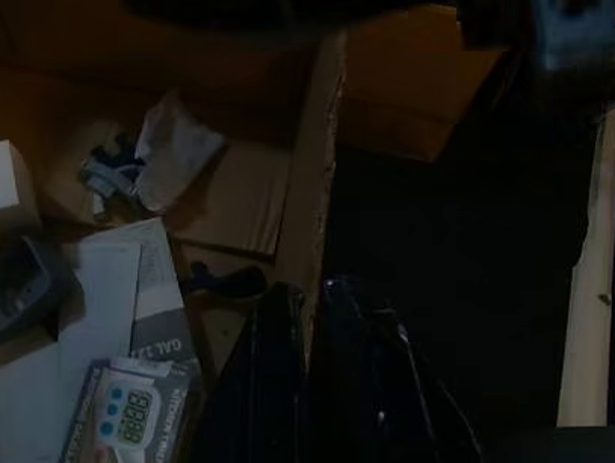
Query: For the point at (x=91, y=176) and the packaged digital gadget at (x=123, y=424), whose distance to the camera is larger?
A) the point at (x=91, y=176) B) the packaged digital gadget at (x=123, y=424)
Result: A
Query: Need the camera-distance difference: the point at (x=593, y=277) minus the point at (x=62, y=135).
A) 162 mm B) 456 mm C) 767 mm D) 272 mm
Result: B
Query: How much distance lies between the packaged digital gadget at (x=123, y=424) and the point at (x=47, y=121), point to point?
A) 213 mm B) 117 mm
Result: A
